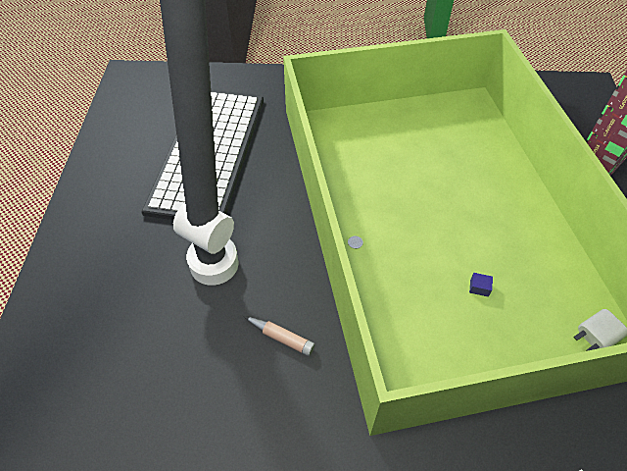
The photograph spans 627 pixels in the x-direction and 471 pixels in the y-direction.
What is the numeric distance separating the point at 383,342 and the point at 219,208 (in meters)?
0.33

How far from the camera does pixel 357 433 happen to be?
0.65 m

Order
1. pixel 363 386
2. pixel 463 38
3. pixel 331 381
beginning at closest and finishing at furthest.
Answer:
pixel 363 386, pixel 331 381, pixel 463 38

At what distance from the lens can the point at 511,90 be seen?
94.1 cm

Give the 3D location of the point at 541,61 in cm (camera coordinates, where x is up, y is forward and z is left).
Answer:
(83.7, 256.6, -109.6)

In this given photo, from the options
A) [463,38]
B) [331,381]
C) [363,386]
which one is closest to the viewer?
[363,386]

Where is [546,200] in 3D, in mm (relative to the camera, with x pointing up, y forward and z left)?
(57, 868, -378)

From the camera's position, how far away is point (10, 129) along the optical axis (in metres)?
2.28

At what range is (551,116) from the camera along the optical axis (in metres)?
0.84

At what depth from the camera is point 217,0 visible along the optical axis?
2.03m

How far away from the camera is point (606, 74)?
1.07 metres

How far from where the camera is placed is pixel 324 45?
2634mm

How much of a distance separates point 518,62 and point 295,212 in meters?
0.46

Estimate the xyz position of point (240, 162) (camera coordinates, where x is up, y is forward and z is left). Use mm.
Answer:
(123, 901, 123)

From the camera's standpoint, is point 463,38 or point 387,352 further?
point 463,38

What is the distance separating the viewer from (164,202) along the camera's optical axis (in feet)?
2.77

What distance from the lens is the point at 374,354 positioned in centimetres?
58.5

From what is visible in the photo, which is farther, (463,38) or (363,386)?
(463,38)

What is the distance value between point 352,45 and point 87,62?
50.31 inches

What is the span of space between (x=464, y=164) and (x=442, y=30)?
1890 millimetres

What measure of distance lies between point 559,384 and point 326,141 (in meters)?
0.54

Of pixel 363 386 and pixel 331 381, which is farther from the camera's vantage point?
pixel 331 381

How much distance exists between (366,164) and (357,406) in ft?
1.37
